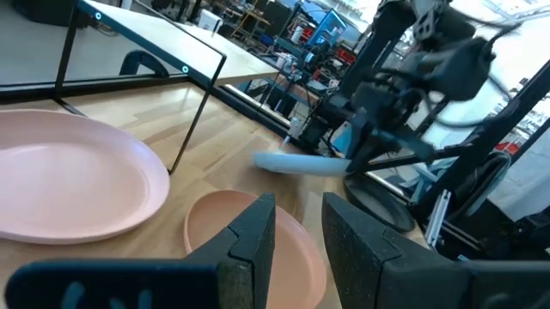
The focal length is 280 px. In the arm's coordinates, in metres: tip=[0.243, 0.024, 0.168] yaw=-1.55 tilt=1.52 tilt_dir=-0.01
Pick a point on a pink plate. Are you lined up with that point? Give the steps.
Pink plate: at (84, 179)
Spot straight below the gripper: below the picture
Gap right in the picture ≈ -0.158 m
Gap up in the picture ≈ 0.179 m
Picture right, in the arm's axes = (cos(yaw), sin(yaw)) = (cos(-1.55), sin(-1.55)) = (0.021, -1.000)
Picture up, in the arm's axes = (-sin(yaw), cos(yaw)) = (1.000, 0.021)
Move = gap right · picture right + gap up · picture up = -0.158 · (0.021, -1.000) + 0.179 · (1.000, 0.021) = (0.176, 0.162) m
Target = tip + move = (0.243, 0.024) + (0.176, 0.162) = (0.419, 0.186) m
Distance to move = √(0.176² + 0.162²) = 0.239 m
Lined up (within 0.02 m)? 0.239 ≥ 0.02, so no
